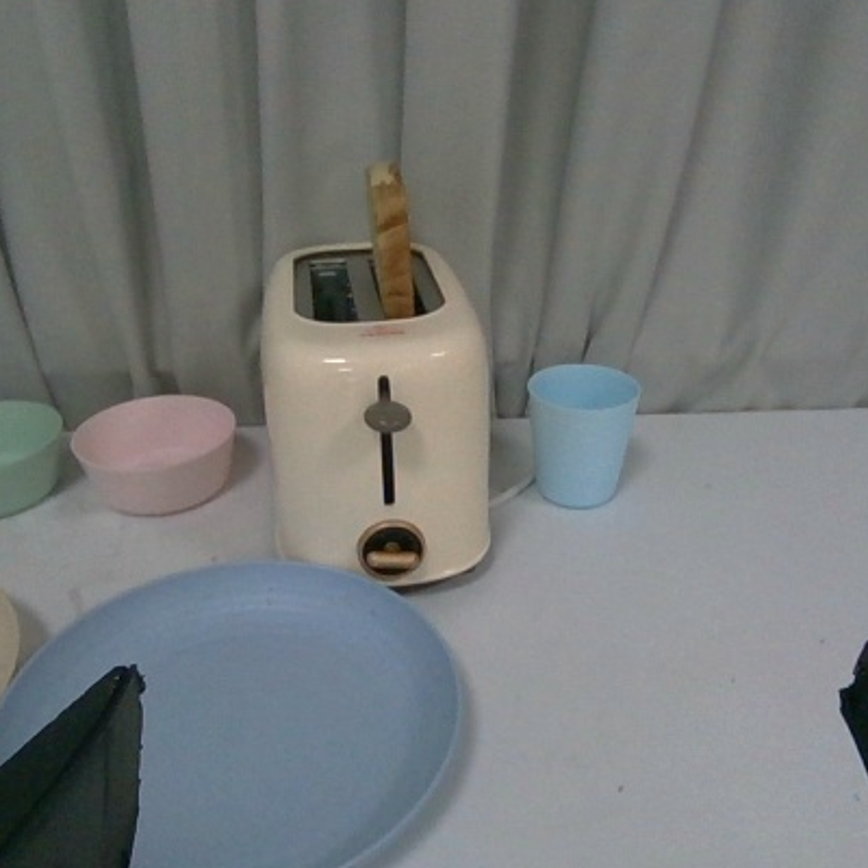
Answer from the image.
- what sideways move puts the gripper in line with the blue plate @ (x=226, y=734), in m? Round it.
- 0.09 m left.
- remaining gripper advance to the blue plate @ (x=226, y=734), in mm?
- The blue plate @ (x=226, y=734) is 236 mm ahead.
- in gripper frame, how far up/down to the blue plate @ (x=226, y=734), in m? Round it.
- Move the gripper 0.26 m down.
